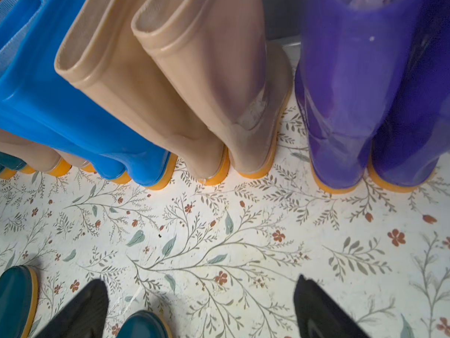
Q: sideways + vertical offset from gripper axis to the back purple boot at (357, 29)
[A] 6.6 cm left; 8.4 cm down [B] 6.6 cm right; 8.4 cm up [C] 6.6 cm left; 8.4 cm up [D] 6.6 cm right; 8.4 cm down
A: [B] 6.6 cm right; 8.4 cm up
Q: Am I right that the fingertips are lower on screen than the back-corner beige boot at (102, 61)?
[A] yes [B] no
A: [A] yes
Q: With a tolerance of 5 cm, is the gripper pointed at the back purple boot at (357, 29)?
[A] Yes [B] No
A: [B] No
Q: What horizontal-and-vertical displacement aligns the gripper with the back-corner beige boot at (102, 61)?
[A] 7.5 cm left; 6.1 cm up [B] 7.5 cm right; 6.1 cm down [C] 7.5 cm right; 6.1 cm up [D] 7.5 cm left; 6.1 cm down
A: [A] 7.5 cm left; 6.1 cm up
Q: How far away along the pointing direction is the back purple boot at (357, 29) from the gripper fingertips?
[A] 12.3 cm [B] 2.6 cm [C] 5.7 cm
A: [C] 5.7 cm
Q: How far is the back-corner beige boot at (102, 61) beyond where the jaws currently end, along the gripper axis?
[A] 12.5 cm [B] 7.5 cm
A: [A] 12.5 cm
